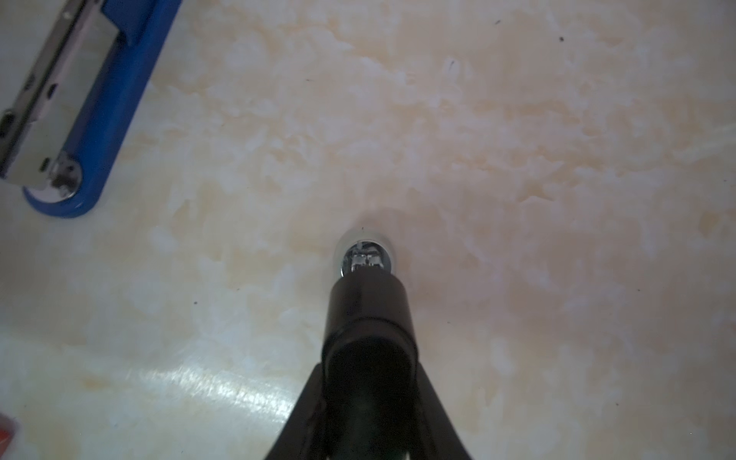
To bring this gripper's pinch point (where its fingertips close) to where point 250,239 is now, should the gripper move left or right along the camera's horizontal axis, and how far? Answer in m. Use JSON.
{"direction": "left", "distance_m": 0.072}

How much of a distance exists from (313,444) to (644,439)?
0.837 feet

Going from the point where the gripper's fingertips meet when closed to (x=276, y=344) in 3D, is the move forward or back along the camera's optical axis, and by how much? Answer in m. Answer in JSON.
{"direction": "forward", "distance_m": 0.066}

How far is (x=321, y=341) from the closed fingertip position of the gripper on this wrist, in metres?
0.075

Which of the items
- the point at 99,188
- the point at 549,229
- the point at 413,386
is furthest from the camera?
the point at 549,229

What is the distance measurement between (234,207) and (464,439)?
20.5cm

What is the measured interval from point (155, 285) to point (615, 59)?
35.3 centimetres

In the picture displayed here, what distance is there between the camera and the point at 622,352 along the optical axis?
182 millimetres

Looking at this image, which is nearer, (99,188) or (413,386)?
(413,386)

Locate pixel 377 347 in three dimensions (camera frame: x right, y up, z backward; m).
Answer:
(0.003, -0.028, -0.066)

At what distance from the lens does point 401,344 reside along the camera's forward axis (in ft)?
0.218

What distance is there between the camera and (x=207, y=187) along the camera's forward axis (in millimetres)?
162

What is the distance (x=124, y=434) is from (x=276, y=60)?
232 mm

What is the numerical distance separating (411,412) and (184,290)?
0.494 ft

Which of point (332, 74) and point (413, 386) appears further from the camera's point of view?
point (332, 74)

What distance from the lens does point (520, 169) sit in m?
0.182

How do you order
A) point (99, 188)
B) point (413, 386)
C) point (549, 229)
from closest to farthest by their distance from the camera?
point (413, 386), point (99, 188), point (549, 229)

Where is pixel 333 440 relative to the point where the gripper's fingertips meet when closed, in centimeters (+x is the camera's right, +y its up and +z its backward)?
(-0.8, -0.4, 2.3)

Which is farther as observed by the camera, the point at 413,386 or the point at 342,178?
the point at 342,178

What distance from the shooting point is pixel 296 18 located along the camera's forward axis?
173 millimetres

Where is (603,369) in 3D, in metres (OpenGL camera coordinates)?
(0.167, -0.091, -0.180)

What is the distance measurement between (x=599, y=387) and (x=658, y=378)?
4.7 cm

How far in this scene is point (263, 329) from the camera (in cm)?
16.0

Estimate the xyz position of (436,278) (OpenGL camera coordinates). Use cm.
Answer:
(4.7, -3.0, -17.2)

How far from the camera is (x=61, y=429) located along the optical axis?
0.147m

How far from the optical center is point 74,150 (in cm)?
14.5

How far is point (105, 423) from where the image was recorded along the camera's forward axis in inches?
5.87
